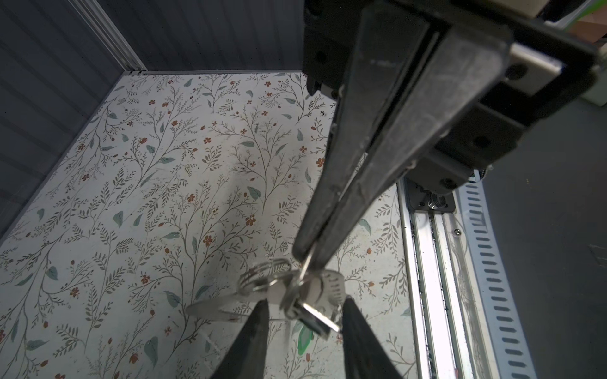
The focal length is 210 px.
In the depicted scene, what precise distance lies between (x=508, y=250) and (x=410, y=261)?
0.142 m

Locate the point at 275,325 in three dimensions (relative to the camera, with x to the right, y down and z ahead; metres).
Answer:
(-0.038, 0.175, 0.293)

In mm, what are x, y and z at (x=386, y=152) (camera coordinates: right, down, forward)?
(24, -10, 62)

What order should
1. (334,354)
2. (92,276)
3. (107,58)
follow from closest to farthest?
(334,354) < (92,276) < (107,58)

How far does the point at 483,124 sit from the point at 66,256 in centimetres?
57.2

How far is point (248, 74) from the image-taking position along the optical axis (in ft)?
1.805

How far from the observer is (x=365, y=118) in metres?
0.064

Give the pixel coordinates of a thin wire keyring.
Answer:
(304,267)

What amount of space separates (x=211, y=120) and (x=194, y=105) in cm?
7.4

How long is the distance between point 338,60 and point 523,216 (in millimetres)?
407

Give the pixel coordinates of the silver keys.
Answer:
(309,303)

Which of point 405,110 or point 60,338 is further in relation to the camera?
point 60,338

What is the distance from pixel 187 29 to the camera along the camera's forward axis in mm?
551

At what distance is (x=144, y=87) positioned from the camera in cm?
56.0

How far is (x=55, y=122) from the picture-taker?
48.7 cm

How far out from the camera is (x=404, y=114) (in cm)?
6.3

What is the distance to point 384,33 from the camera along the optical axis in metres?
0.067

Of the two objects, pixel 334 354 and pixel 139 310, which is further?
pixel 139 310

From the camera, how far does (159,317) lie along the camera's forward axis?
31.0 centimetres
